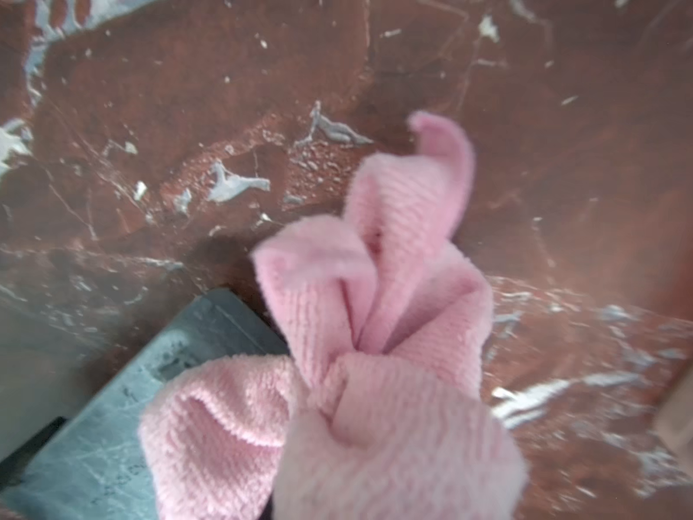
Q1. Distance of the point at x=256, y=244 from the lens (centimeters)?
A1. around 12.2 cm

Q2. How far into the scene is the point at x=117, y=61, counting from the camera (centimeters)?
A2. around 9.9 cm

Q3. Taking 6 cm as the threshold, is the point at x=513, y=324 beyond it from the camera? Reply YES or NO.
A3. YES

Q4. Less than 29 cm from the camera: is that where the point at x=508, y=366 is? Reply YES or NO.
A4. YES

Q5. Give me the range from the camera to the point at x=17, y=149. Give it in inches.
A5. around 4.4 in

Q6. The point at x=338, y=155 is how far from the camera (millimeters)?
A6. around 108 mm

